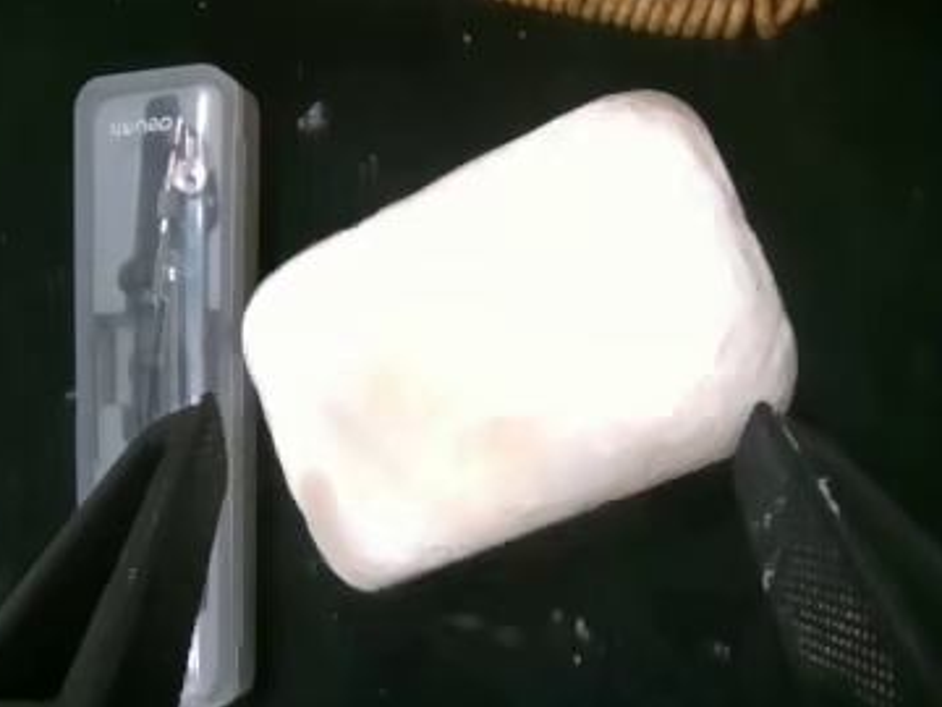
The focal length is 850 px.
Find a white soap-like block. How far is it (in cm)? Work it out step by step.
Location: (522, 346)
Edge pixels: (276, 439), (754, 240)
Span in pixels = √((754 - 276)² + (439 - 240)²) = 518 px
Real span ≈ 8.1 cm
Depth = focal length · real span / span in pixels = 850 · 8.1 / 518 = 13.3 cm
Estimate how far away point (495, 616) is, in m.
0.159
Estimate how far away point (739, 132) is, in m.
0.140
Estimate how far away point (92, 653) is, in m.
0.082
